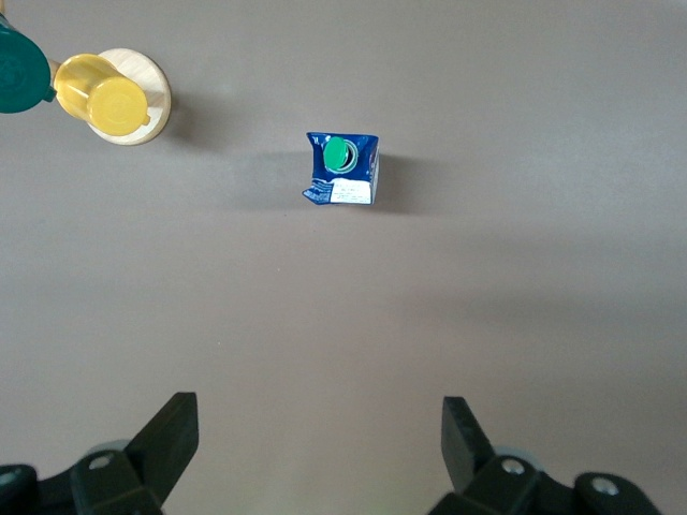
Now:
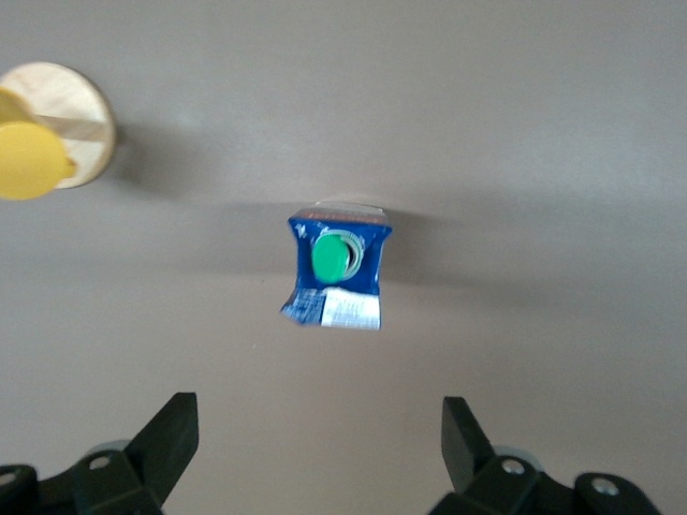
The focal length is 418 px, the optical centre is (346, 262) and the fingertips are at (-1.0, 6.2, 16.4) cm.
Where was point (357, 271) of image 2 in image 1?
[355, 167]
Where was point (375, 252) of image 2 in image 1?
[366, 154]
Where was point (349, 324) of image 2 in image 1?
[349, 200]
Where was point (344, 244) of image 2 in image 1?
[344, 143]
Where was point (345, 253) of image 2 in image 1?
[345, 149]
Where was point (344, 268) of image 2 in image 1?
[344, 160]
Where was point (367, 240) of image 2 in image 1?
[361, 145]
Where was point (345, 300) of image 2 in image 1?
[346, 186]
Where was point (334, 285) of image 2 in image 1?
[338, 176]
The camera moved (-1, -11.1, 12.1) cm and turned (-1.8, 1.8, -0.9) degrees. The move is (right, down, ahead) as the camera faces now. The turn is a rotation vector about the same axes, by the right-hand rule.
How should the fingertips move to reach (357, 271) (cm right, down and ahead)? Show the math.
Match in image 1: (355, 167)
Lens distortion: small
With the camera's turn undone = (355, 167) rotated by (1.8, -1.8, 0.9) degrees = (343, 153)
Parallax in y = 153 - 271 = -118 px
Pixels from centre = 153 - 262 = -109 px
Depth = (focal length * move down - pixels from centre * move ahead) / parallax = (418 * (-11.1) - (-109) * 12.1) / (-118) = (-4639.8 - (-1318.9)) / (-118) = -3320.9 / (-118) = 28.1 cm
Right of the camera = (x - centre x) * depth / focal length = (357 - 346) * 28.1 / 418 = 0.7 cm
Down from the camera = (y - centre y) * depth / focal length = (271 - 262) * 28.1 / 418 = 0.6 cm
From the fingertips = (right, down, depth) - fingertips = (0.7, 0.6, 28.1) - (-1.0, 6.2, 16.4) = (1.7, -5.6, 11.7) cm
Between the fingers? no
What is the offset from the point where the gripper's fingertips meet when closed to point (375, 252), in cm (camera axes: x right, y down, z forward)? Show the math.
Match in image 1: (366, 154)
Lens distortion: small
With the camera's turn undone = (366, 154) rotated by (1.8, -1.8, 0.9) degrees = (355, 140)
Parallax in y = 140 - 252 = -112 px
Pixels from centre = 140 - 262 = -122 px
Depth = (focal length * move down - pixels from centre * move ahead) / parallax = (418 * (-11.1) - (-122) * 12.1) / (-112) = (-4639.8 - (-1476.2)) / (-112) = -3163.6 / (-112) = 28.2 cm
Right of the camera = (x - centre x) * depth / focal length = (375 - 346) * 28.2 / 418 = 2.0 cm
Down from the camera = (y - centre y) * depth / focal length = (252 - 262) * 28.2 / 418 = -0.7 cm
From the fingertips = (right, down, depth) - fingertips = (2.0, -0.7, 28.2) - (-1.0, 6.2, 16.4) = (3.0, -6.9, 11.8) cm
Between the fingers? no
